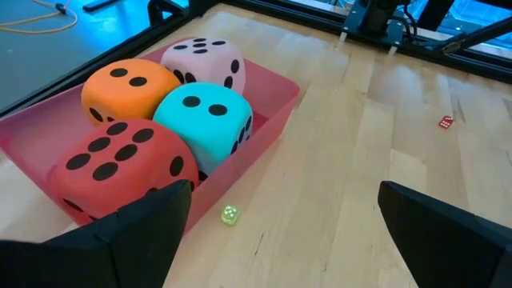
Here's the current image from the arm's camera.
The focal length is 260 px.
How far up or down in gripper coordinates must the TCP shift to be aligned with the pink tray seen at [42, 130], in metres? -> down: 0.024 metres
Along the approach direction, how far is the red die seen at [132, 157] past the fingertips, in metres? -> about 0.071 metres
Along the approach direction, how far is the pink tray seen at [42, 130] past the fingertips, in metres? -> about 0.173 metres
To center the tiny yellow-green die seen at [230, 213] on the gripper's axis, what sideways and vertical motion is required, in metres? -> left: 0.039 metres; down: 0.096 metres
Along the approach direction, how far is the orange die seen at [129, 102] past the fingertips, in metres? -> about 0.135 metres
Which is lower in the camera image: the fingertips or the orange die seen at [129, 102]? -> the fingertips
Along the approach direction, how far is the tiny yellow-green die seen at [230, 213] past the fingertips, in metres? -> about 0.125 metres
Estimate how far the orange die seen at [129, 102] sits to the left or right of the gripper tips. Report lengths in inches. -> left: 5.0 inches
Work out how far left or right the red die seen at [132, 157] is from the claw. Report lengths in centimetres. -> left: 9.9 centimetres
